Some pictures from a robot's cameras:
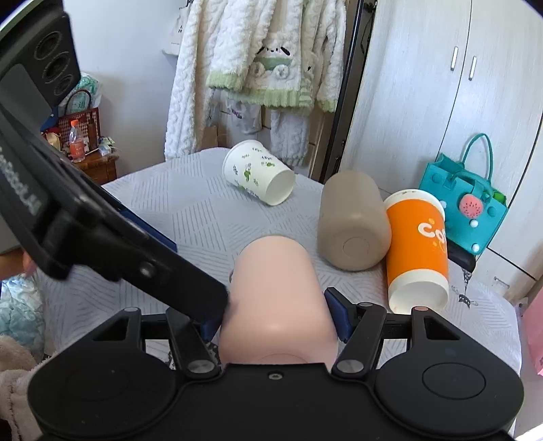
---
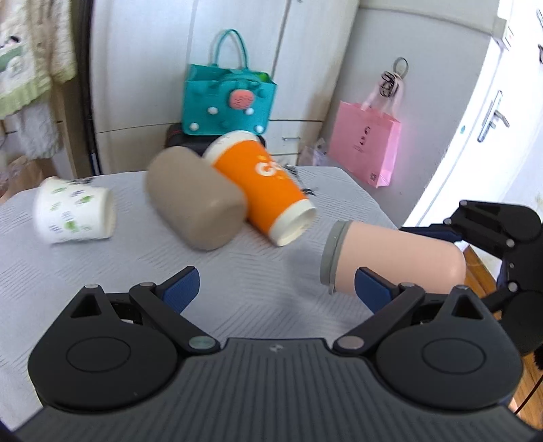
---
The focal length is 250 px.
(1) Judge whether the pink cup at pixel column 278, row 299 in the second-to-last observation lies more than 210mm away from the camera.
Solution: no
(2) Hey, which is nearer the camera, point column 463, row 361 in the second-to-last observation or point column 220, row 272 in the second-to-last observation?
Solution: Of point column 463, row 361 in the second-to-last observation and point column 220, row 272 in the second-to-last observation, the camera is closer to point column 463, row 361 in the second-to-last observation.
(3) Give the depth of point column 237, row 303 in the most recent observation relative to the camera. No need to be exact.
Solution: The photo places point column 237, row 303 in the most recent observation at a depth of 222mm.
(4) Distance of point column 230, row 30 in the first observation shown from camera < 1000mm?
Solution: yes
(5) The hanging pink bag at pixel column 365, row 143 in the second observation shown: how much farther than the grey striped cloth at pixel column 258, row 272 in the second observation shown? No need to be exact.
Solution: Measured from the camera, the hanging pink bag at pixel column 365, row 143 in the second observation shown sits behind the grey striped cloth at pixel column 258, row 272 in the second observation shown by 639mm.
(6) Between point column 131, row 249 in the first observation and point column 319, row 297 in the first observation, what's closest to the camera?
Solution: Between point column 131, row 249 in the first observation and point column 319, row 297 in the first observation, the lens is nearest to point column 131, row 249 in the first observation.
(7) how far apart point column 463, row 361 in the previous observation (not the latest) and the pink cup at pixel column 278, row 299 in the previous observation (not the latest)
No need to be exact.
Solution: Straight-line distance, point column 463, row 361 in the previous observation (not the latest) to the pink cup at pixel column 278, row 299 in the previous observation (not the latest): 79mm.
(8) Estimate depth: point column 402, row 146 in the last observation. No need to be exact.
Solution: Point column 402, row 146 in the last observation is at a depth of 815mm.
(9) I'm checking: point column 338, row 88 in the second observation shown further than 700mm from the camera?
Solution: yes
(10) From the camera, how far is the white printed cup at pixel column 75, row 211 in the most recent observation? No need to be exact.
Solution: The range from the camera to the white printed cup at pixel column 75, row 211 in the most recent observation is 187mm.
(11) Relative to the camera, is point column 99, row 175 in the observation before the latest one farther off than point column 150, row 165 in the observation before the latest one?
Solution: no
